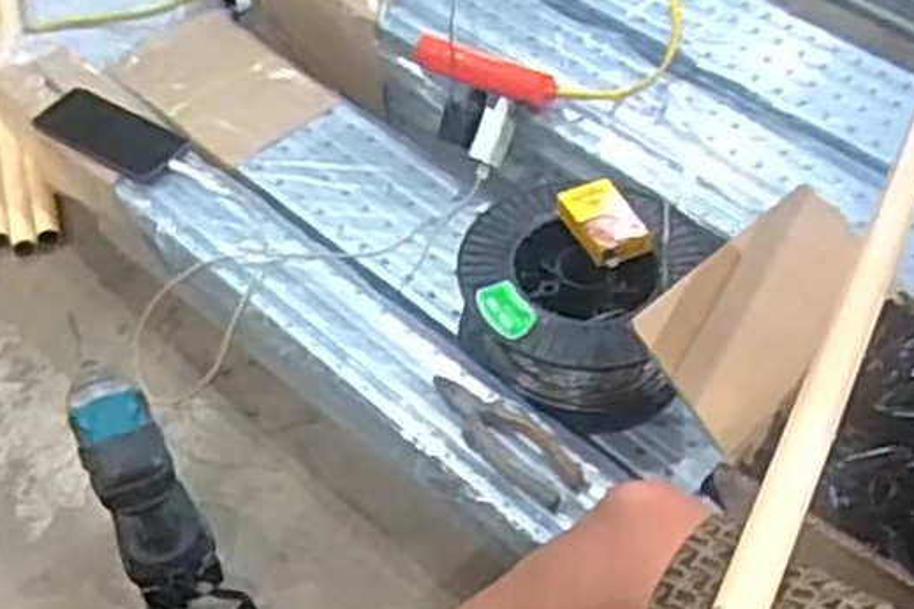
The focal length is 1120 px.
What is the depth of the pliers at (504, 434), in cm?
98.5
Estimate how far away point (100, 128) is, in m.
1.170
